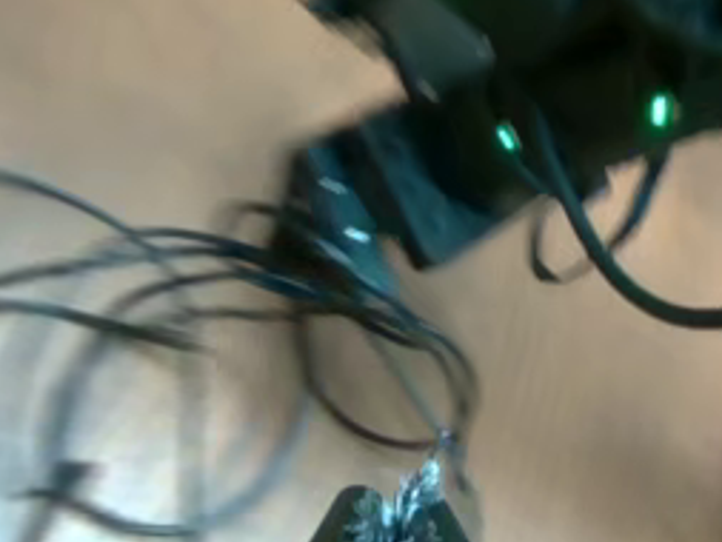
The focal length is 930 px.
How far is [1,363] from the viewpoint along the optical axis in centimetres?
47.5

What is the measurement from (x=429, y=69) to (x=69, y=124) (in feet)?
0.89

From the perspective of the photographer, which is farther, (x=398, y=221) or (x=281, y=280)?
(x=281, y=280)

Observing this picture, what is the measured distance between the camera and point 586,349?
23.70 inches

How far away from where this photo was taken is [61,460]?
46.7cm

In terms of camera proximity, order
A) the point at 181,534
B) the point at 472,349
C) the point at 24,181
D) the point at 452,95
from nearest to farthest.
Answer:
the point at 452,95 < the point at 181,534 < the point at 24,181 < the point at 472,349

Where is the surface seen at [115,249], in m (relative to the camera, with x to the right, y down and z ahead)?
(-0.135, -0.013, 0.520)

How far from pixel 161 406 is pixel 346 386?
10.4 cm

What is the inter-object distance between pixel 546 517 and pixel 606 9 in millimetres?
354

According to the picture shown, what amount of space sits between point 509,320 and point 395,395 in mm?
97

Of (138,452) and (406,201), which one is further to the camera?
(138,452)

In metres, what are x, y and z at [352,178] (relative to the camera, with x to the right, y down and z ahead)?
(-0.003, -0.036, 0.355)

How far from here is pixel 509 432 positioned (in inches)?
21.98

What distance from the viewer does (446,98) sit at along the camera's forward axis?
34.6 cm

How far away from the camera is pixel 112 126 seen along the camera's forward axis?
0.55 m

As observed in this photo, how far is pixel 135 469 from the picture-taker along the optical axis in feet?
1.56

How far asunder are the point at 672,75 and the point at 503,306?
33.2cm

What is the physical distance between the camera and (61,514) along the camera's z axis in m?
0.46

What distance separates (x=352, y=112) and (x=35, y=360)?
0.26 meters

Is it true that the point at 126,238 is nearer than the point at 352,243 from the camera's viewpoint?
No

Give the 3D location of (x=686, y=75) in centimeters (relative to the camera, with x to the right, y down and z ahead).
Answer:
(9.6, -5.8, 26.6)

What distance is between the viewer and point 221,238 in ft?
1.78

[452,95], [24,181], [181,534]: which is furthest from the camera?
[24,181]
